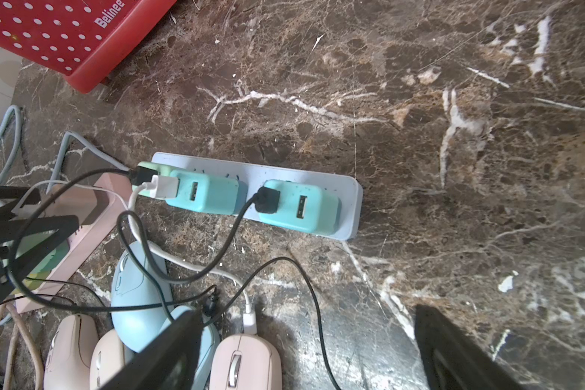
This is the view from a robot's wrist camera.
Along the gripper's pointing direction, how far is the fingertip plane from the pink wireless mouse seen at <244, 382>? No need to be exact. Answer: 41 mm
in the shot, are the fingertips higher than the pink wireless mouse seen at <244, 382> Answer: yes
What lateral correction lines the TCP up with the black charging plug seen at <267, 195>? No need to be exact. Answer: left 24 mm
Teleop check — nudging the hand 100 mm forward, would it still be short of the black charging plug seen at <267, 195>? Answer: no
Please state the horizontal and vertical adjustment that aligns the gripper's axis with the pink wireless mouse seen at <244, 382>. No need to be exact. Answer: left 49 mm, then down 123 mm
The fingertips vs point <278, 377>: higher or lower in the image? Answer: higher
